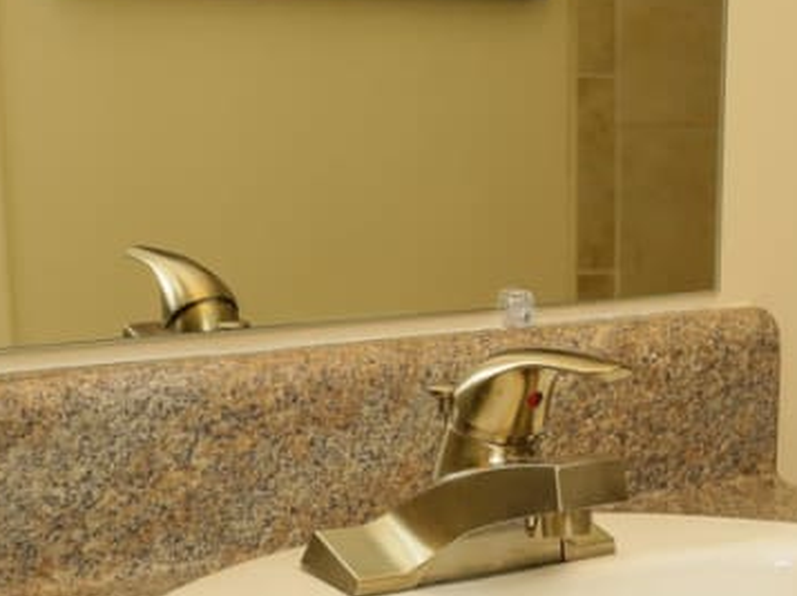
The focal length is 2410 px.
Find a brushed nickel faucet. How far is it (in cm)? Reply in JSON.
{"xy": [485, 487], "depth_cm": 95.3}
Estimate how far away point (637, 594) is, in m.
1.008
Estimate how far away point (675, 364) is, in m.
1.150
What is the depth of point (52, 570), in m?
0.988
